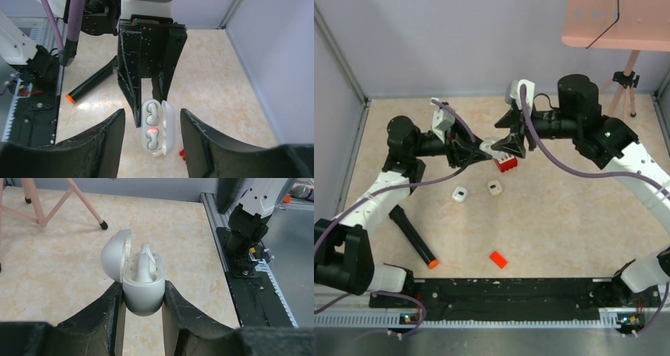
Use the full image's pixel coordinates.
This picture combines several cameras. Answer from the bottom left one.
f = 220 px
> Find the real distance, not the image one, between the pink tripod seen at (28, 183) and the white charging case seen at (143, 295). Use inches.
20.0 in
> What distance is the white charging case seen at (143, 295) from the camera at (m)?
0.113 m
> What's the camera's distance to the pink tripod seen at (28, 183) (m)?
0.471 m
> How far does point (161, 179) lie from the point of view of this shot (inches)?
30.7 in
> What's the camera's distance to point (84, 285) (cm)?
48.9 cm
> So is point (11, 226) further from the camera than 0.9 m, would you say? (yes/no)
no
